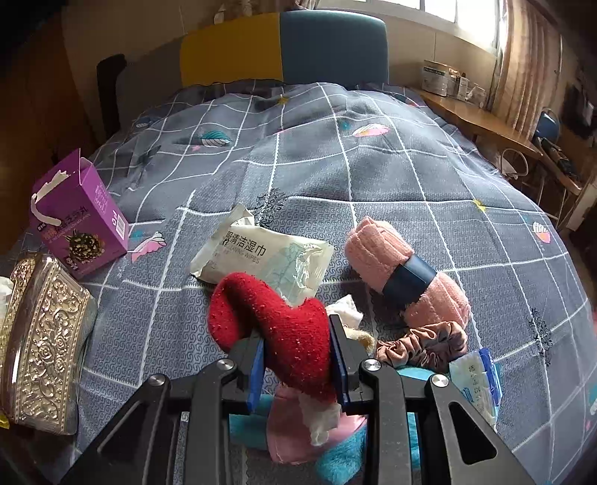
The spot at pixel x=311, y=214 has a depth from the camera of 25.6 cm.
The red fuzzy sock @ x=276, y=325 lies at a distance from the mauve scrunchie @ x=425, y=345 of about 10.4 cm.
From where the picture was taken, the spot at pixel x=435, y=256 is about 21.8 cm away.
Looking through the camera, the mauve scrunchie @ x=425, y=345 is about 12.7 cm away.
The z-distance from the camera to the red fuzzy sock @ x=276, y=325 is 9.4 cm.
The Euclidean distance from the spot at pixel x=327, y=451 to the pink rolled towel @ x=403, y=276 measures 13.7 cm.
